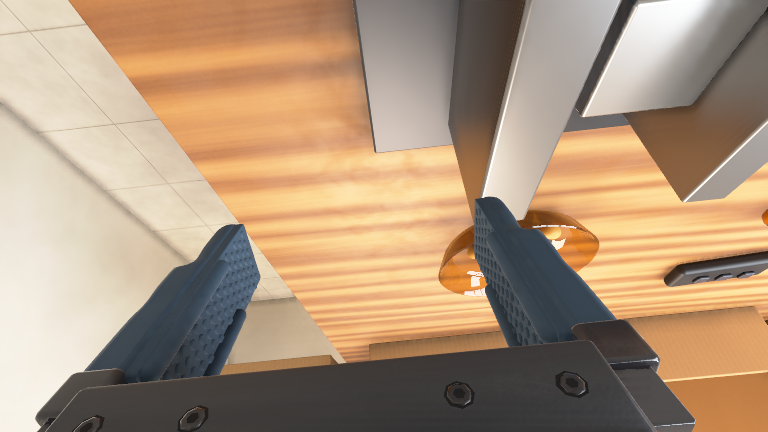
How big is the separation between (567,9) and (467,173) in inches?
4.27

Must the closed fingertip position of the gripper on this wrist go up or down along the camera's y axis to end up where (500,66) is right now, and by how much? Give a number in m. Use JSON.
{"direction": "up", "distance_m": 0.066}

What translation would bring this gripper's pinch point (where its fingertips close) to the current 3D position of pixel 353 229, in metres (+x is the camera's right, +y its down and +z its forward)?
(-0.026, 0.005, 0.255)

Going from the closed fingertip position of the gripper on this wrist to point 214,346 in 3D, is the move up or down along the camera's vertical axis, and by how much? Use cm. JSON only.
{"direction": "down", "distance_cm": 3.1}

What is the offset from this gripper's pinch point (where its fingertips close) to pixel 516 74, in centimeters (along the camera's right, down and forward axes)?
(5.6, -6.0, -2.7)

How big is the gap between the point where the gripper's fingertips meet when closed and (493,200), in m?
0.056

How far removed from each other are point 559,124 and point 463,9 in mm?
80

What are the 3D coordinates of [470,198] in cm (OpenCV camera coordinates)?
(5.1, -1.0, 20.9)

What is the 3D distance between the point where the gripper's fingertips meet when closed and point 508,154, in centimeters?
7.5

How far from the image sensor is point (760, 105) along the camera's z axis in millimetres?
158

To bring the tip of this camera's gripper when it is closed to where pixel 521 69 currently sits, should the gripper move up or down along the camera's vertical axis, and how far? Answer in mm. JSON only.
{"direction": "up", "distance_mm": 61}

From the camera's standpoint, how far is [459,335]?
80.7 cm

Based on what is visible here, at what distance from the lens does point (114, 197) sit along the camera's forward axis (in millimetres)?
1423

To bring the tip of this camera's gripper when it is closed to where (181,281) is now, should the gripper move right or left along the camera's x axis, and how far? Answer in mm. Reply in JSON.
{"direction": "left", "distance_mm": 54}

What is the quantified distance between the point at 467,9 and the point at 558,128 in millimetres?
74

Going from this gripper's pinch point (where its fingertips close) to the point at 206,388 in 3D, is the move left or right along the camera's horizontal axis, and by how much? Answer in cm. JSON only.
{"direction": "left", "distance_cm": 2.2}

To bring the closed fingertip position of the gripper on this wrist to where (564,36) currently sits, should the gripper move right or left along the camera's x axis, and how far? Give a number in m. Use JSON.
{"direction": "right", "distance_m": 0.067}

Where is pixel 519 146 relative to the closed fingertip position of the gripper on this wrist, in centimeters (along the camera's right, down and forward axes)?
(6.8, -4.1, 0.4)

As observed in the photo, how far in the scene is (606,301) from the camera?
2.267ft

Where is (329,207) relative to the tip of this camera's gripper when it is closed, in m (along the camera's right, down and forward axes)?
(-0.047, -0.019, 0.216)
